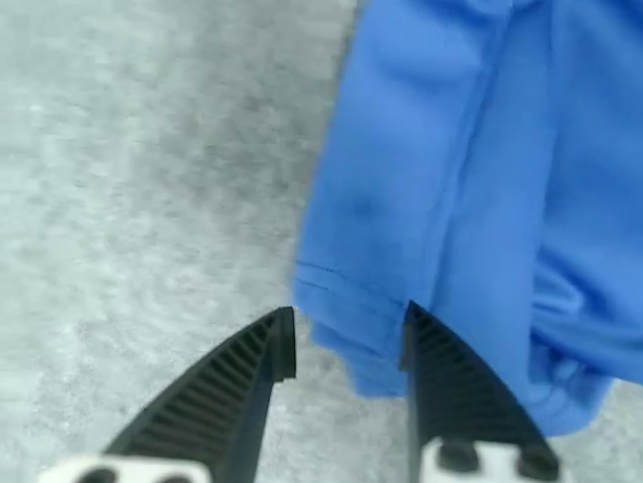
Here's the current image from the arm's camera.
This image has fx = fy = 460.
The point at <627, 53> or the point at <42, 292>: which one is nearer the camera?
the point at <627, 53>
How much distance separates the camera from the point at <158, 43>? Round it.
~19 centimetres
Can you tell me which is farther away, the point at <299, 442> or the point at <437, 47>?
the point at <299, 442>
Seen from the camera, which is farther off, the point at <20, 91> or the point at <600, 309>?
the point at <20, 91>
Distance of the point at <158, 43> relative to the point at <437, 47>? Round it.
~11 centimetres
How far is it from the point at <42, 292> over to the point at <20, 91>? Round it.
~9 centimetres
